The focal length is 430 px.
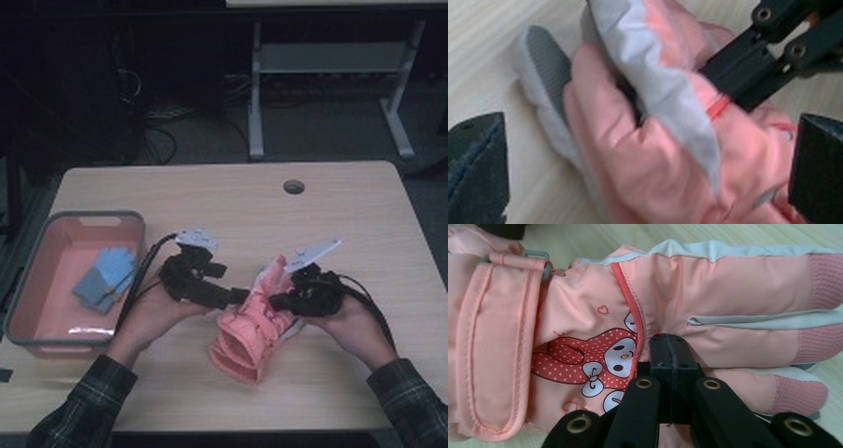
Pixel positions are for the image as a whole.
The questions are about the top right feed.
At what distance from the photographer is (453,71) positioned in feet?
0.663

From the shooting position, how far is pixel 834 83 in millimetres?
283

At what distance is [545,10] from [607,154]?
12.5 cm

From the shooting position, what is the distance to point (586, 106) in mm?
159

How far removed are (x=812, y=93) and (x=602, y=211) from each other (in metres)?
0.159

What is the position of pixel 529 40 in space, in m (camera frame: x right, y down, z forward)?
(-0.055, -0.034, 0.197)

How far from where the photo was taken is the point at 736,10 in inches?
11.47

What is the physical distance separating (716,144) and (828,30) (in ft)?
0.202

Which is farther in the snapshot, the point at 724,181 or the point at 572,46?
the point at 572,46

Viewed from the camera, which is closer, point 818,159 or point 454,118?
point 818,159

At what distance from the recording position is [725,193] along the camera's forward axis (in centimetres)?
13.8

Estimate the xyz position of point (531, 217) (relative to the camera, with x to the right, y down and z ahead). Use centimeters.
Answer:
(-4.9, 4.5, 17.9)

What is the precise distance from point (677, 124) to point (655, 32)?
33 millimetres

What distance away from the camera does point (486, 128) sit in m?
0.085

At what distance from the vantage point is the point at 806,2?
170 millimetres

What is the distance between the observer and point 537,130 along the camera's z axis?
0.658ft

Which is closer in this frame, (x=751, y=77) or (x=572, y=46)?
(x=751, y=77)
